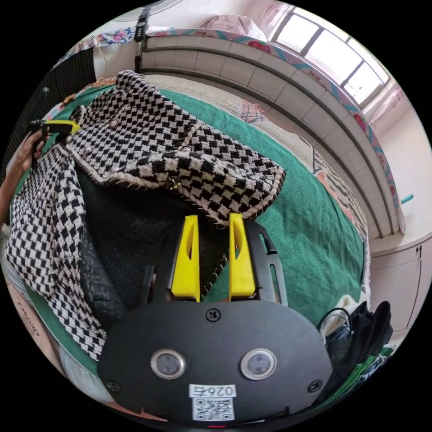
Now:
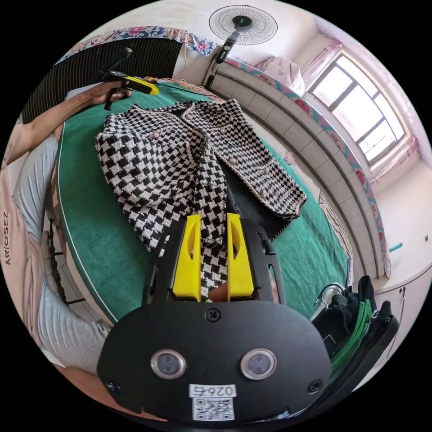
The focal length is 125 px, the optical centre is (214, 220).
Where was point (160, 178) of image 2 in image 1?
[48, 256]
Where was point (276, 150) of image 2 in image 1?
[227, 105]
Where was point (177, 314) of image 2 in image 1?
on the gripper
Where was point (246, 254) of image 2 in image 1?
moved
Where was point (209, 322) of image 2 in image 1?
on the gripper
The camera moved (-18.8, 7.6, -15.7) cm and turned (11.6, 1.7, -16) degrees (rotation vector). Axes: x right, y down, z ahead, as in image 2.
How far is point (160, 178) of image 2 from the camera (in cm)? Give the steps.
Same point in image 1: (48, 256)
Lens distortion: too large to triangulate
Depth: about 22.4 cm
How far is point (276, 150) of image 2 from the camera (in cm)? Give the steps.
Same point in image 1: (227, 105)
Lens distortion: too large to triangulate
Depth: about 51.1 cm
